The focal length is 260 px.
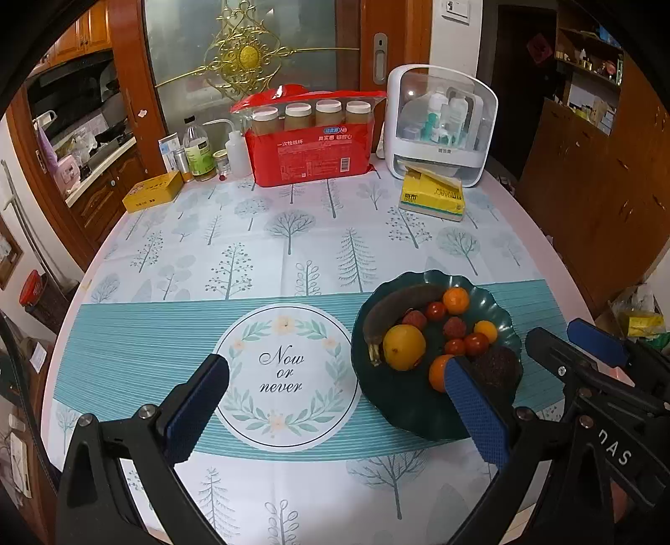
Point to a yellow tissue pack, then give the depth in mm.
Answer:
[431, 197], 464 mm

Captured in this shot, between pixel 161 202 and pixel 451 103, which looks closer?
pixel 451 103

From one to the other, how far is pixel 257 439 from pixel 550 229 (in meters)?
2.219

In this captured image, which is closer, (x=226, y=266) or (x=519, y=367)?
(x=519, y=367)

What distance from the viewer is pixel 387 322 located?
309mm

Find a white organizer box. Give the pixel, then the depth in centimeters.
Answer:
(440, 126), 48.6 centimeters

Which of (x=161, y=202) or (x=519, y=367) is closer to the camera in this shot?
(x=519, y=367)

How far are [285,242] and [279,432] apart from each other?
312 mm

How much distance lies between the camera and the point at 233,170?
60.8cm

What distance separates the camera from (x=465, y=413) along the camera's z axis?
83 mm

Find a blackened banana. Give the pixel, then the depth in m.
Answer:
[402,302], 0.325 m

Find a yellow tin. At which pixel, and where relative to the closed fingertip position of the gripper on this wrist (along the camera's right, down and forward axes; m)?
[153, 191], offset (-0.491, -0.288, 0.413)

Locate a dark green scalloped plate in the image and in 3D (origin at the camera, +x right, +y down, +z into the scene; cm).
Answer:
(402,415), at (7.7, 14.5, 25.2)

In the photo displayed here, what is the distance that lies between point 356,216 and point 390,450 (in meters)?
0.408

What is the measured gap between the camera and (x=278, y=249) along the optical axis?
441mm

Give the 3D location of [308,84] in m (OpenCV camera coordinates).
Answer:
(-0.071, -0.561, 0.564)

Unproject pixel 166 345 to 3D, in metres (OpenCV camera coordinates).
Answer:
(-0.254, 0.093, 0.323)

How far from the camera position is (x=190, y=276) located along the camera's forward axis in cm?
40.6

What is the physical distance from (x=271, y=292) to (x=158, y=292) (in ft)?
0.720

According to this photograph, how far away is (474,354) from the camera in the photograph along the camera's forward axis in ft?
0.932

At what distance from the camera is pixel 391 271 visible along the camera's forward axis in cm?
40.4

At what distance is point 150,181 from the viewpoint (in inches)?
22.93

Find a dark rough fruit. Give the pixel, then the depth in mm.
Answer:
(496,369), 239 mm
